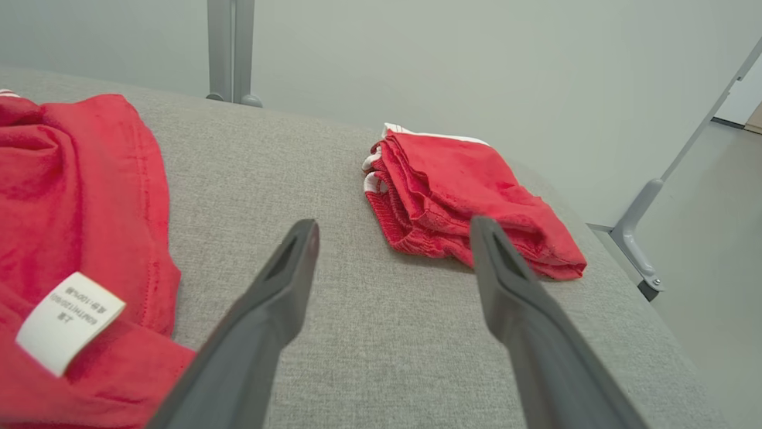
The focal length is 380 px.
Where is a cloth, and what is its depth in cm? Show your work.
Pixel: (440, 180)
Edge pixels: (364, 184), (556, 217)
Span in pixels = sqrt((556 - 364)^2 + (217 - 184)^2) = 195 px
True span ≈ 14.8 cm
Distance = focal length * true span / span in pixels = 380 * 14.8 / 195 = 28.8 cm
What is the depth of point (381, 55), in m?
0.71
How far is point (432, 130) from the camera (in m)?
0.81
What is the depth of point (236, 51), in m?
0.69
